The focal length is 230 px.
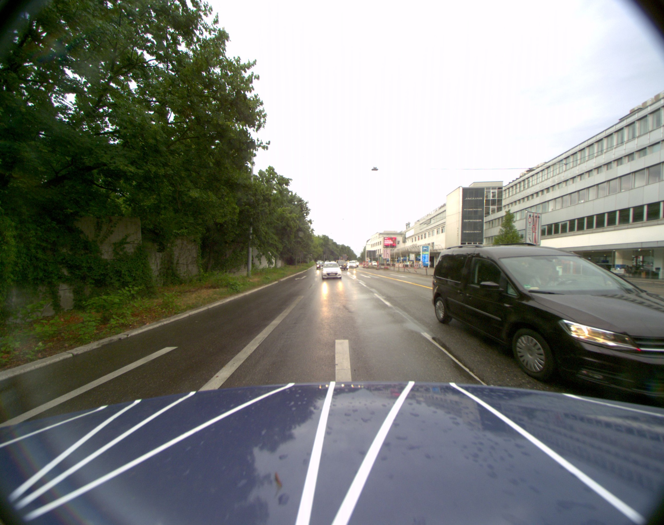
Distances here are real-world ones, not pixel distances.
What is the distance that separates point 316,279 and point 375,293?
1112cm

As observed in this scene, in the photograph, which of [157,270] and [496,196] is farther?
[496,196]

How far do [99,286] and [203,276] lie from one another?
6055 mm

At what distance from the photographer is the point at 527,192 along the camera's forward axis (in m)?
45.0

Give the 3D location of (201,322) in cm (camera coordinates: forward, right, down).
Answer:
(702, -396, 174)

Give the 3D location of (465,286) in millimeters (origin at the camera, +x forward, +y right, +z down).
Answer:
(4486, 2549, 422)

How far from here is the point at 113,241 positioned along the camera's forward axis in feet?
27.4

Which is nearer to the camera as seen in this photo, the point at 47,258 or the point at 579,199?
the point at 47,258

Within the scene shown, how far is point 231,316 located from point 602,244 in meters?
38.4

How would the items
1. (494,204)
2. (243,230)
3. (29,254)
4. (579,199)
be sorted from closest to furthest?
(29,254), (243,230), (579,199), (494,204)

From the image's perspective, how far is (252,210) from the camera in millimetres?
15316

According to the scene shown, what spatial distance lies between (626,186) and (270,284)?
1617 inches

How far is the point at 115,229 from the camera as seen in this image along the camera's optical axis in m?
8.39

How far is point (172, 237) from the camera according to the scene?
41.7ft

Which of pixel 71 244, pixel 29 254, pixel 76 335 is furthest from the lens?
pixel 71 244

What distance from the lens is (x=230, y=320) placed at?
7.28 meters

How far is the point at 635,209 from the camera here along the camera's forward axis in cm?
2435

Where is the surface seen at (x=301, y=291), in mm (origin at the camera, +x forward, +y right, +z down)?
(13522, -1833, 1500)

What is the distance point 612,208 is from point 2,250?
42.1 m

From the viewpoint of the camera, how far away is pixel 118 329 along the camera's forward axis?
19.5ft

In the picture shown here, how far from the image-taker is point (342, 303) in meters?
9.24

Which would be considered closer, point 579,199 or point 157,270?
point 157,270

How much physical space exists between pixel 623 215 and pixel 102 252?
4625 centimetres
